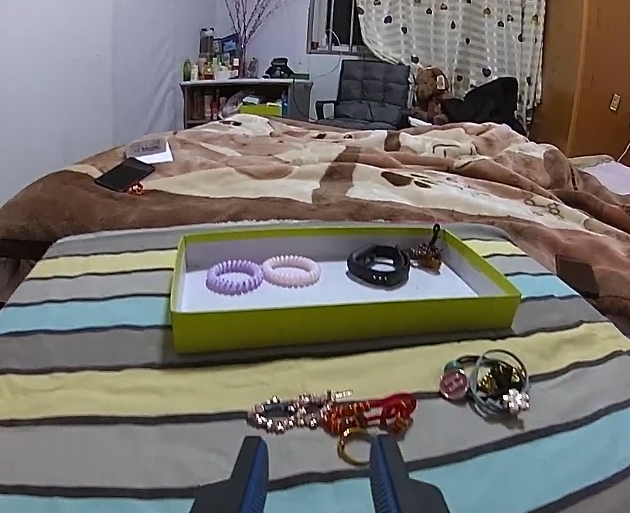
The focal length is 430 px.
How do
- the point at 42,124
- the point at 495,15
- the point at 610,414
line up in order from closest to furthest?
1. the point at 610,414
2. the point at 42,124
3. the point at 495,15

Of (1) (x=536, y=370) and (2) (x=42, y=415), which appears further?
(1) (x=536, y=370)

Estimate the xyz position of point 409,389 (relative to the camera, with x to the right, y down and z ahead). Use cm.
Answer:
(6.1, 8.4, 26.1)

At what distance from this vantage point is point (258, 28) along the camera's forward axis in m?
2.67

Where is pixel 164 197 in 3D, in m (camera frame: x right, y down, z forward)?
(-0.300, -0.127, 0.828)

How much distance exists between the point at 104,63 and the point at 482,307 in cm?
210.4

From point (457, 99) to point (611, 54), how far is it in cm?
103.4

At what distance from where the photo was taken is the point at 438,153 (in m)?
1.40

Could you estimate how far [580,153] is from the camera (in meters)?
1.76

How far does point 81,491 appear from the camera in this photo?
6.68 inches

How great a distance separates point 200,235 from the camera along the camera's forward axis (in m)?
0.41

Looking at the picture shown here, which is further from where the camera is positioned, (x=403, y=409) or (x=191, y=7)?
(x=191, y=7)

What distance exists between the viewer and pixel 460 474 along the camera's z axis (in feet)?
0.65

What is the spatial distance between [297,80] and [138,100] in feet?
3.18

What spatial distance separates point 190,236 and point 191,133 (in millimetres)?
982

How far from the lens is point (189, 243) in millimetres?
404

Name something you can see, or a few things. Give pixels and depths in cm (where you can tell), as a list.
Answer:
- pink spiral hair tie [292,271]
- gold ring [343,451]
- small dark brownish ornament [426,254]: 43.1 cm
- wooden wardrobe [609,33]: 149.6 cm
- lilac spiral hair tie [234,278]
- grey chair [369,92]: 255.4 cm

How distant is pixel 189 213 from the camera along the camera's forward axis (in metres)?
0.73
